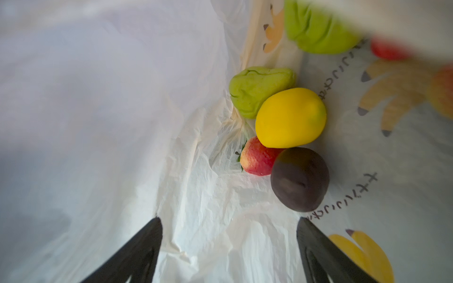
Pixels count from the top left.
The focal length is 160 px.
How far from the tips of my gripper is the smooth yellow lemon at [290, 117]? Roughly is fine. 5in
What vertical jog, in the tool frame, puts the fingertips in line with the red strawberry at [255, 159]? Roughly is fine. Down: 1in
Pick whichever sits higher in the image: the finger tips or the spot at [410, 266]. The finger tips
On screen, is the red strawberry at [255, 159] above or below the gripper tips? Above
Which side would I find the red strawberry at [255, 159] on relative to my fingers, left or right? Right
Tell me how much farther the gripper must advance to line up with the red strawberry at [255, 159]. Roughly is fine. 4in
